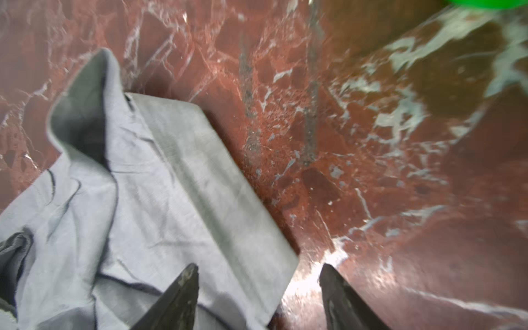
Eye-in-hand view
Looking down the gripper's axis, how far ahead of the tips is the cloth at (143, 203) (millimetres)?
58 millimetres
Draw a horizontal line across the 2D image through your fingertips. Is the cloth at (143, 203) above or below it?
above
